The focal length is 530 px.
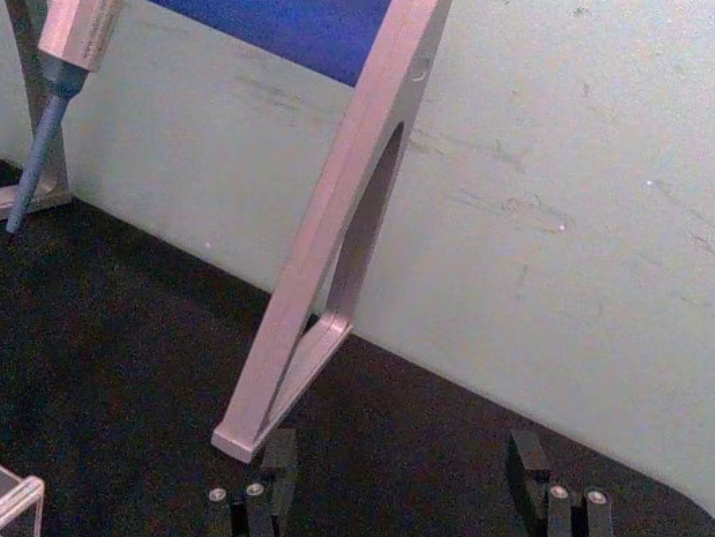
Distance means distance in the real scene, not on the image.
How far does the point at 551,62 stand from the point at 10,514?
363mm

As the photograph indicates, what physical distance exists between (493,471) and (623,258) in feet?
0.575

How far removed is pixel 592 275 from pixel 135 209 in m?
0.390

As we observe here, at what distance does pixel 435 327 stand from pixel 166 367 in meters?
0.205

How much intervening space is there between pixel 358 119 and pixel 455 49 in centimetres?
14.4

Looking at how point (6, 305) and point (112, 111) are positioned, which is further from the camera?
point (112, 111)

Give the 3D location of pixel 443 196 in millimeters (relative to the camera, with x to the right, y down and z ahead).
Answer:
(64, -54, 394)

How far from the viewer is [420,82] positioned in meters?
0.282

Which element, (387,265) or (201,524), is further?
(387,265)

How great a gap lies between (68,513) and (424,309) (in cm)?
27.2

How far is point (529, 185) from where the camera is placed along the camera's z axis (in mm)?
373

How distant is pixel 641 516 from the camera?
1.194 feet

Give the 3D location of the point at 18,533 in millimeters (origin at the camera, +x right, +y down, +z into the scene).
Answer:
(-113, 89, 179)

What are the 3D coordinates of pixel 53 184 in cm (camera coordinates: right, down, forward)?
(-25.8, -7.2, 46.1)

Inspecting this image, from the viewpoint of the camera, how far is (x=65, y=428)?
0.923ft

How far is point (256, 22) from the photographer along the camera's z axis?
27.2 cm

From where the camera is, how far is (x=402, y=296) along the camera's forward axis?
1.404 ft

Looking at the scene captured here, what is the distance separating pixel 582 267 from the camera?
37.9cm

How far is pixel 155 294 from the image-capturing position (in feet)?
1.333

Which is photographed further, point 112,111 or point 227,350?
point 112,111

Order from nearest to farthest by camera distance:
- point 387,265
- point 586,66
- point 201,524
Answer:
1. point 201,524
2. point 586,66
3. point 387,265

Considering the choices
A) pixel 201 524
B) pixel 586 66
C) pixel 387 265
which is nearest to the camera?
pixel 201 524

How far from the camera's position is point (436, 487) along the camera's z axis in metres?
0.325
